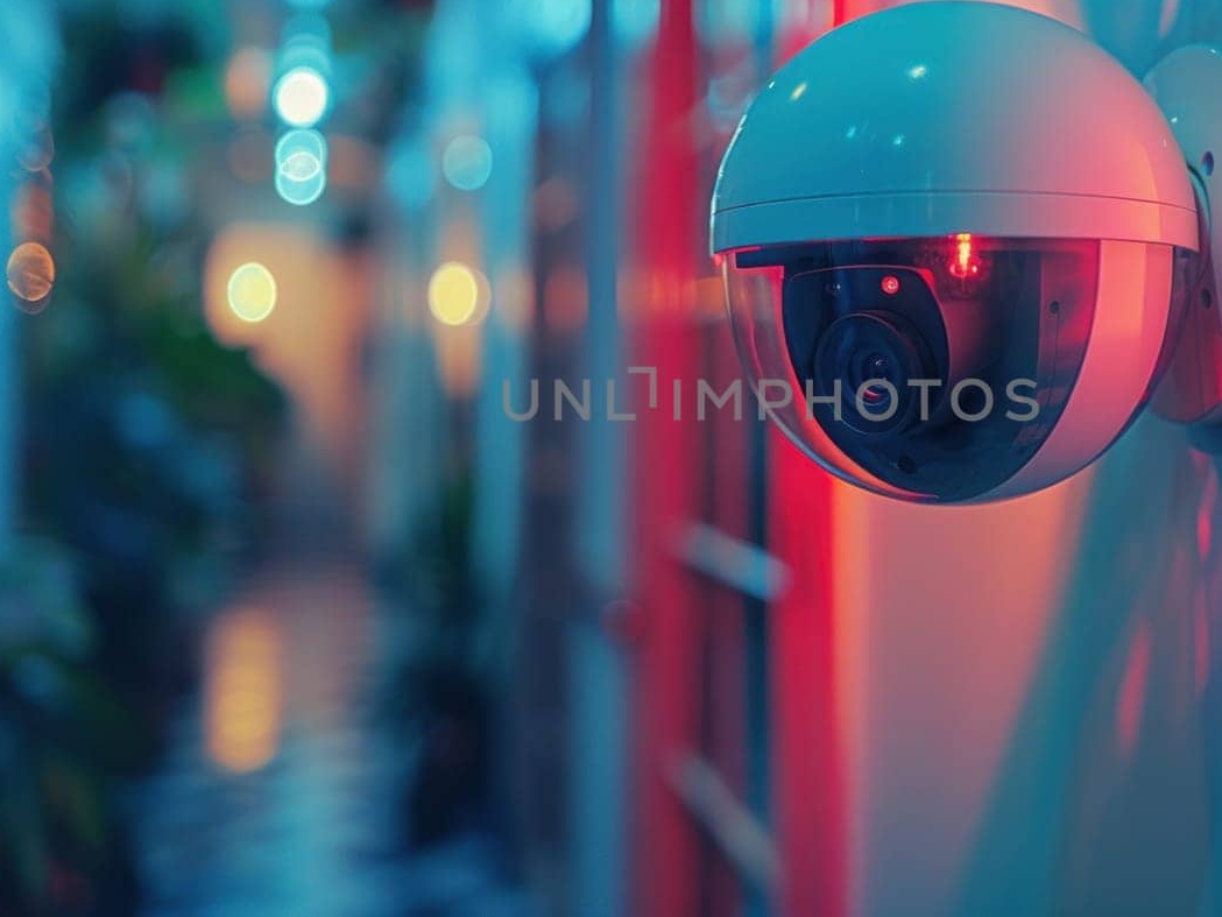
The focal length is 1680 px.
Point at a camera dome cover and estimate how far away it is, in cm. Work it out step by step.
Position in the image: (953, 139)
Endpoints: (734, 139), (1170, 135)
Size in pixels = √((1170 − 734)² + (139 − 135)²) = 436 px
True size ≈ 11.4 cm
Distance = focal length × true size ÷ size in pixels = 1680 × 11.4 ÷ 436 = 43.9 cm
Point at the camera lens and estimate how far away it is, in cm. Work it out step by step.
Position in the image: (871, 372)
Endpoints: (856, 312), (888, 434)
Size in pixels = √((888 − 856)² + (434 − 312)²) = 126 px
True size ≈ 3.4 cm
Distance = focal length × true size ÷ size in pixels = 1680 × 3.4 ÷ 126 = 45.3 cm
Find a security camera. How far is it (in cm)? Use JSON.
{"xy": [1002, 247], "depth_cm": 43.4}
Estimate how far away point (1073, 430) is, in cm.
45.4
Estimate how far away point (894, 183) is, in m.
0.427
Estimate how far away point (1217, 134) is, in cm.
49.4
